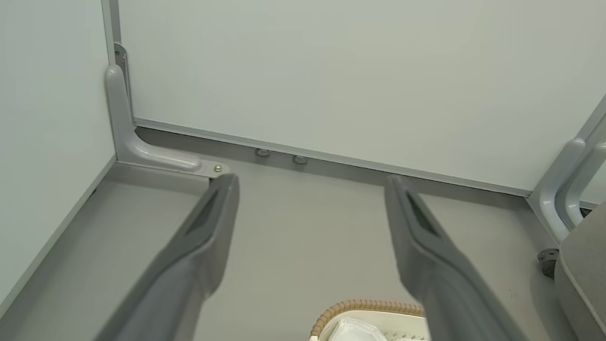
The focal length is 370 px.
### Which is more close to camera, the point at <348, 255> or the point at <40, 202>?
The point at <40, 202>.

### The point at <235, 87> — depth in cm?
72.4 centimeters.

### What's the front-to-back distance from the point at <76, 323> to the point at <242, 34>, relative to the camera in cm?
15.4 centimeters.

